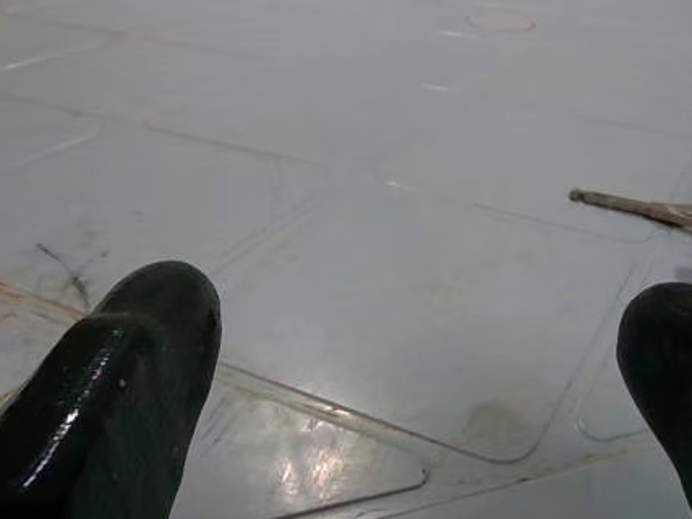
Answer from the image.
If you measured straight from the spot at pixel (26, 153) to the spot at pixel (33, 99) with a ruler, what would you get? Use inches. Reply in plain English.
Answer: About 2.7 in, straight-line.
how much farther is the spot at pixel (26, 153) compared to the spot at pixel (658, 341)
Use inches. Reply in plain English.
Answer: by 7.4 in
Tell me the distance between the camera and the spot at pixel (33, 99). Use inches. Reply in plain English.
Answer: That's 13.1 in.
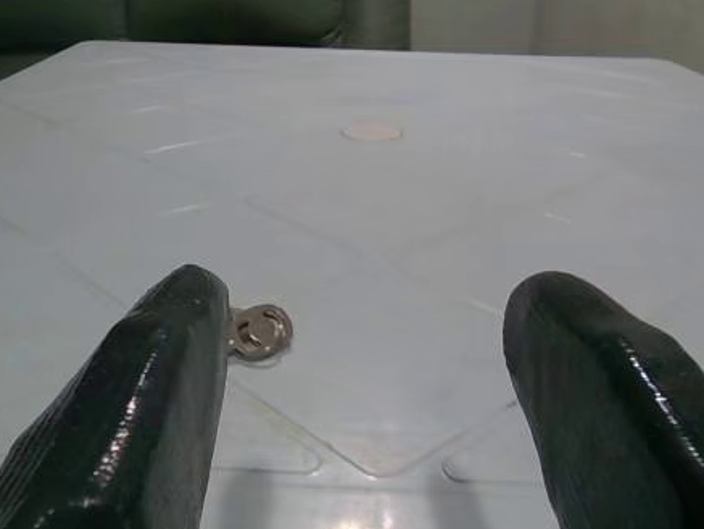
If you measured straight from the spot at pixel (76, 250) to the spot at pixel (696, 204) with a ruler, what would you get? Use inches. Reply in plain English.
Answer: About 14.6 in, straight-line.
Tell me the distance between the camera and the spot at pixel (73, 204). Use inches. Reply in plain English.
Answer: That's 15.4 in.
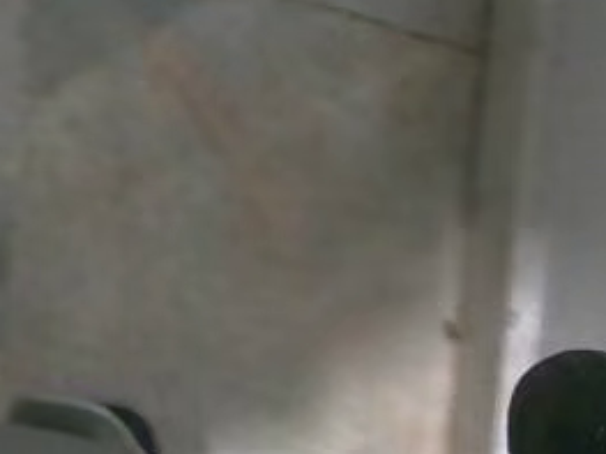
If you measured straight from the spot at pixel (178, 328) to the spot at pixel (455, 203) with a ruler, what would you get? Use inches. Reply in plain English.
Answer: About 7.8 in, straight-line.
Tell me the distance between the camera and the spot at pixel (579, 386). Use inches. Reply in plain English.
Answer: That's 3.8 in.
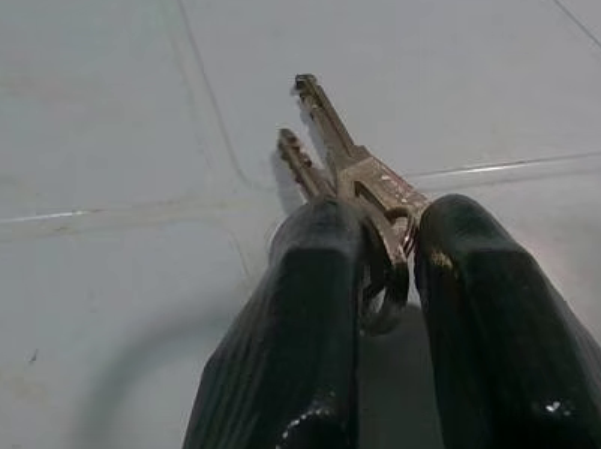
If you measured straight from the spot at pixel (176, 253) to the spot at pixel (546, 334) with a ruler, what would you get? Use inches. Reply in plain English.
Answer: About 3.3 in, straight-line.
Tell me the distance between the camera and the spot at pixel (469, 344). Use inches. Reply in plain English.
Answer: That's 2.7 in.
